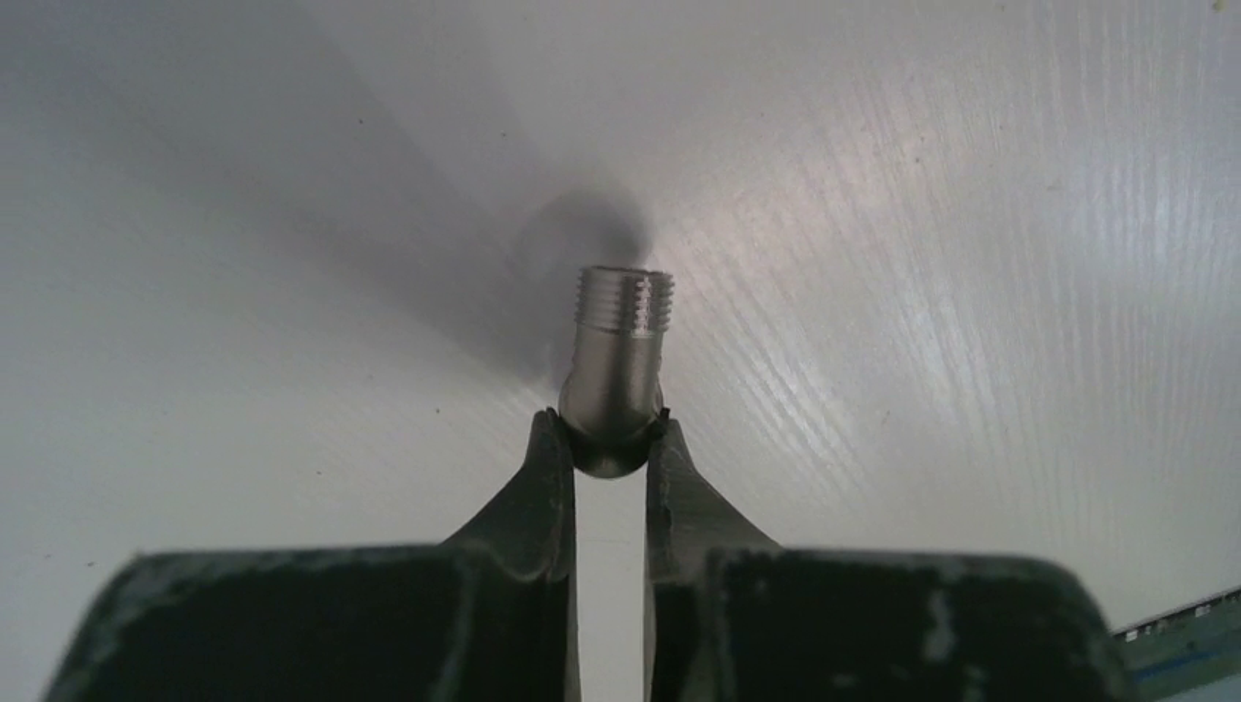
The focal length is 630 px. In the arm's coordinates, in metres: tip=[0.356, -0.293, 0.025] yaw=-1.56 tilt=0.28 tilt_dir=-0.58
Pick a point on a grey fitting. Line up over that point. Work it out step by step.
Grey fitting: pixel (609, 394)
Where the gripper would land: (609, 393)
Offset right in the picture: about -0.003 m
Offset up in the picture: about 0.020 m
Picture right, in the arm's axes = (cos(yaw), sin(yaw)) = (cos(-1.56), sin(-1.56)) = (0.011, -1.000)
Picture up, in the arm's axes = (-sin(yaw), cos(yaw)) = (1.000, 0.011)
Move = offset right * picture right + offset up * picture up = -0.003 * (0.011, -1.000) + 0.020 * (1.000, 0.011) = (0.020, 0.003) m
New position = tip + move = (0.356, -0.293) + (0.020, 0.003) = (0.376, -0.290) m
Distance to move = sqrt(0.020^2 + 0.003^2) = 0.02022 m
Lined up before moving (within 0.02 m)? 0.02022 >= 0.02, so no
